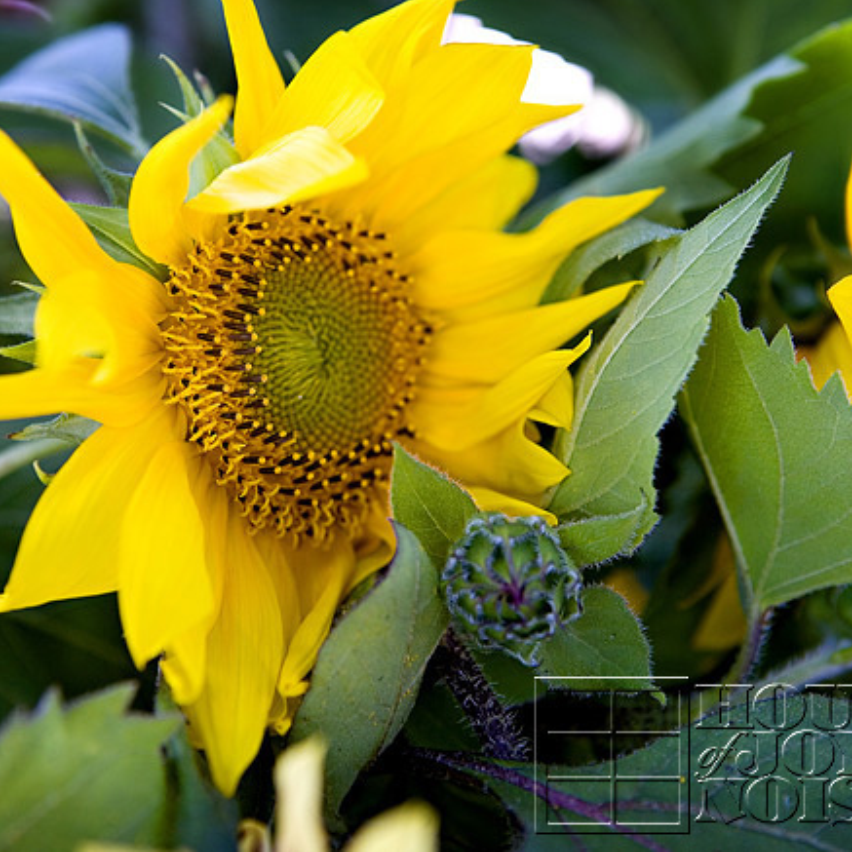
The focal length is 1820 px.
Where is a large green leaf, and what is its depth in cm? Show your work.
Location: (648, 367)
Edges: (578, 515), (780, 164)
Size in pixels = sqrt((780 - 578)^2 + (515 - 164)^2) = 405 px
Physical size: about 6.7 cm
Depth = focal length * physical size / size in pixels = 1820 * 6.7 / 405 = 30.1 cm
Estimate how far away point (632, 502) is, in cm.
30.3
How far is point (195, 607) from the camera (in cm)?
29.7
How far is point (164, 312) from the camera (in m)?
0.325
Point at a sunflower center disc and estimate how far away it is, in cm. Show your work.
Location: (295, 363)
Edges: (275, 211), (314, 539)
Size in pixels = sqrt((314 - 275)^2 + (539 - 211)^2) = 330 px
Physical size: about 6.1 cm
Depth = focal length * physical size / size in pixels = 1820 * 6.1 / 330 = 33.6 cm
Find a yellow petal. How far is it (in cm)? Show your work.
Location: (238, 659)
Edges: (231, 796), (240, 521)
Size in pixels = sqrt((240 - 231)^2 + (796 - 521)^2) = 275 px
Physical size: about 4.7 cm
Depth = focal length * physical size / size in pixels = 1820 * 4.7 / 275 = 31.1 cm
